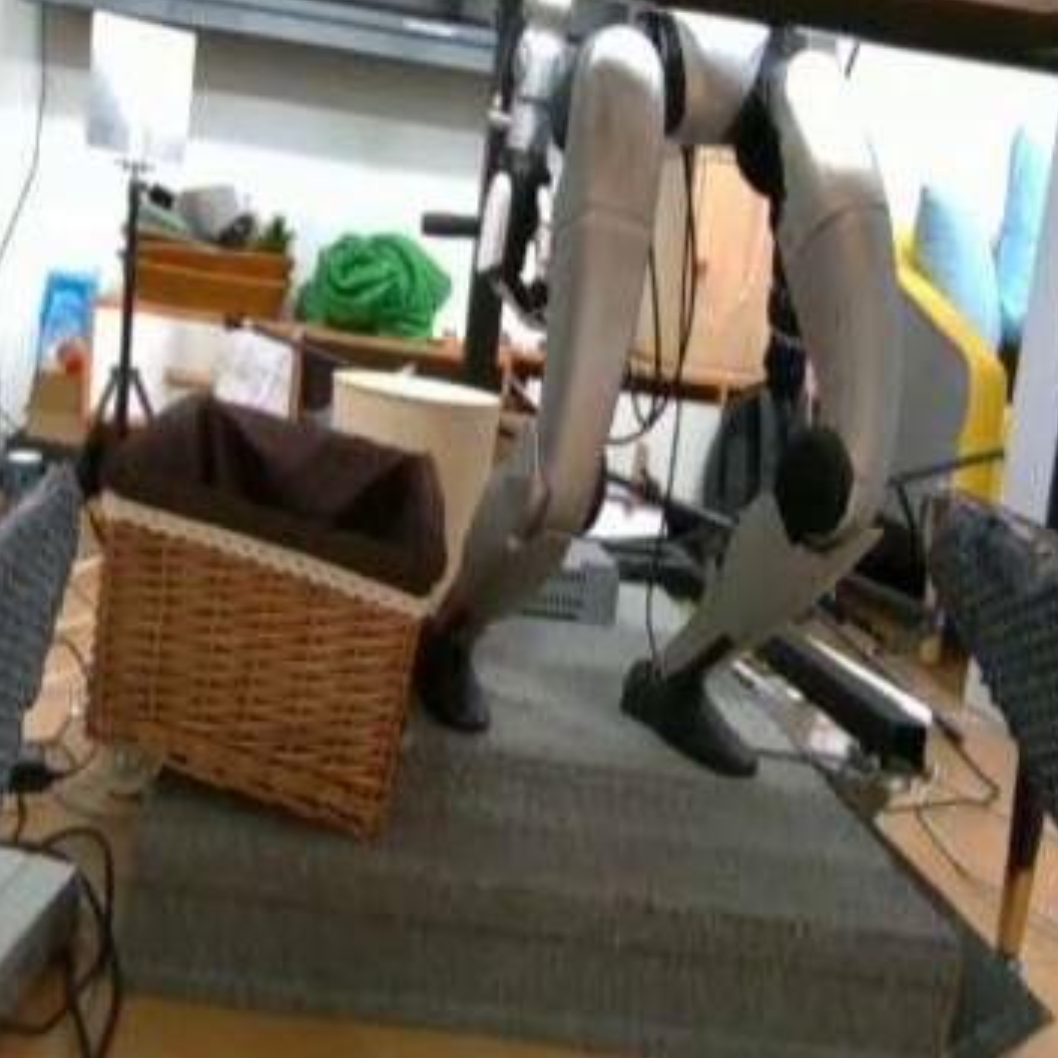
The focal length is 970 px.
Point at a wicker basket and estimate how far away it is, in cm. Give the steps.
Pixel: (253, 662)
Edge pixels: (96, 616), (404, 719)
Span in the image = sqrt((404 - 96)^2 + (719 - 616)^2) = 325 px
Real span ≈ 29.5 cm
Depth = focal length * real span / span in the image = 970 * 29.5 / 325 = 88.0 cm
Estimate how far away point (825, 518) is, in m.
1.02
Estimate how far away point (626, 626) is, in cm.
160.9
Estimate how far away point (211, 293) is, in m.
2.24
